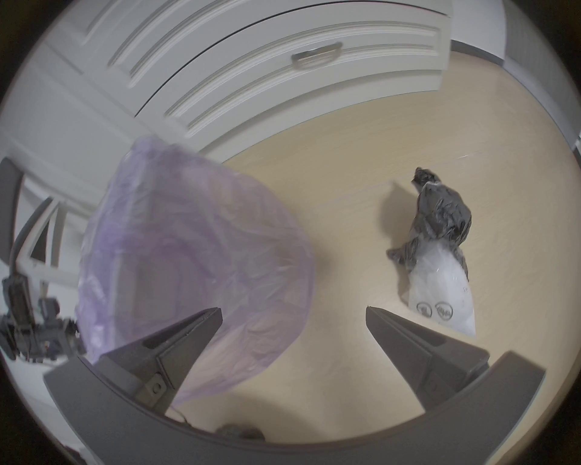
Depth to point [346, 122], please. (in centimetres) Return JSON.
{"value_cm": 32.3}

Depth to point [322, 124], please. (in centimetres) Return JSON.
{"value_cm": 34.4}

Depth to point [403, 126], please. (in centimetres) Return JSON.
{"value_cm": 27.0}

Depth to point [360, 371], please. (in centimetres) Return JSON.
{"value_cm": 18.2}

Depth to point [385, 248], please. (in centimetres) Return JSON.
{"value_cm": 22.7}

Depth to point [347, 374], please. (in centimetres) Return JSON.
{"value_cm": 18.8}

